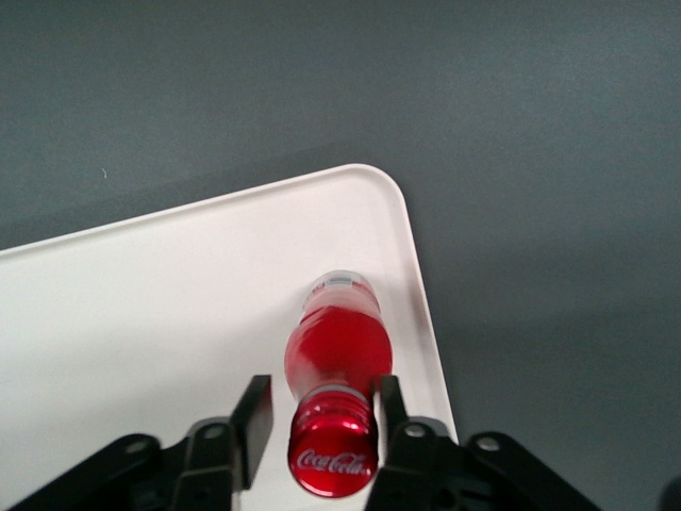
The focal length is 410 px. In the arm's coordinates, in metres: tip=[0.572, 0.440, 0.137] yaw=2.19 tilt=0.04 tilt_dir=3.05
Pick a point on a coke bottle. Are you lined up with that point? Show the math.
Coke bottle: at (333, 345)
Going straight down, the gripper lands at: (319, 396)
Offset right in the picture ≈ 0.005 m
Offset up in the picture ≈ 0.016 m
Picture right, in the arm's axes = (cos(yaw), sin(yaw)) = (cos(2.19), sin(2.19)) = (-0.580, 0.814)
Picture up, in the arm's axes = (-sin(yaw), cos(yaw)) = (-0.814, -0.580)
Move = offset right · picture right + offset up · picture up = 0.005 · (-0.580, 0.814) + 0.016 · (-0.814, -0.580) = (-0.016, -0.005) m
New position = tip + move = (0.572, 0.440) + (-0.016, -0.005) = (0.556, 0.435) m
Distance to move = √((-0.016)² + (-0.005)²) = 0.017 m
Lined up (within 0.02 m)? 0.017 < 0.02, so yes
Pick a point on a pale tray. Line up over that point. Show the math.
Pale tray: at (161, 309)
Going straight down, the gripper lands at: (319, 396)
Offset right in the picture ≈ -0.123 m
Offset up in the picture ≈ 0.003 m
Picture right, in the arm's axes = (cos(yaw), sin(yaw)) = (cos(2.19), sin(2.19)) = (-0.580, 0.814)
Picture up, in the arm's axes = (-sin(yaw), cos(yaw)) = (-0.814, -0.580)
Move = offset right · picture right + offset up · picture up = -0.123 · (-0.580, 0.814) + 0.003 · (-0.814, -0.580) = (0.069, -0.102) m
New position = tip + move = (0.572, 0.440) + (0.069, -0.102) = (0.641, 0.338) m
Distance to move = √(0.069² + (-0.102)²) = 0.123 m
Lined up already (within 0.02 m)? 0.123 ≥ 0.02, so no
